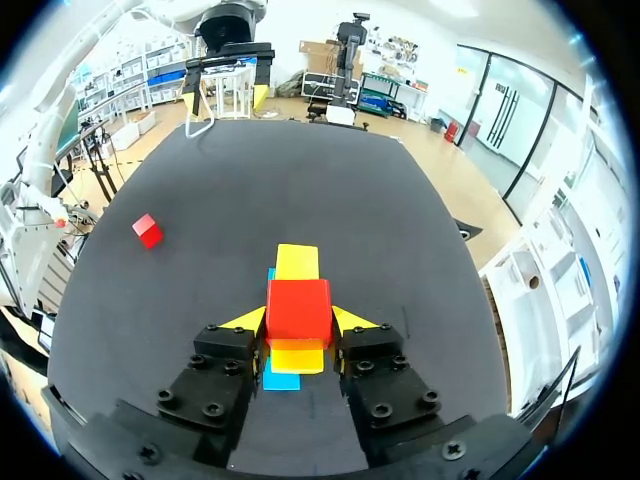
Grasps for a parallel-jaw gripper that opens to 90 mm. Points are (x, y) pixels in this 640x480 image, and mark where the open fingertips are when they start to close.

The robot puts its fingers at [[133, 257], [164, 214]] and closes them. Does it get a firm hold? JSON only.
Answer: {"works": true}

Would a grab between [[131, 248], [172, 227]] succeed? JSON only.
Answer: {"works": true}

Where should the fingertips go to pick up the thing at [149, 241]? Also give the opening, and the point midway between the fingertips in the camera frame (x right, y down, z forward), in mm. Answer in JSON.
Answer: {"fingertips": [[130, 250], [170, 220]], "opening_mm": 75, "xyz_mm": [-219, 3, 236]}

